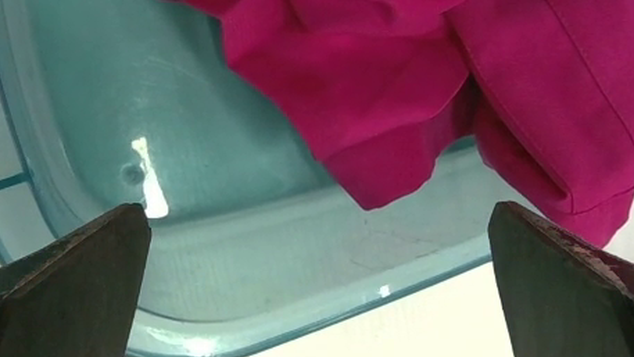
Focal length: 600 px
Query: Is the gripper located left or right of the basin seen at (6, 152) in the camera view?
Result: right
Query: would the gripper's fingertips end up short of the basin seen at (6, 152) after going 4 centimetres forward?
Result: no
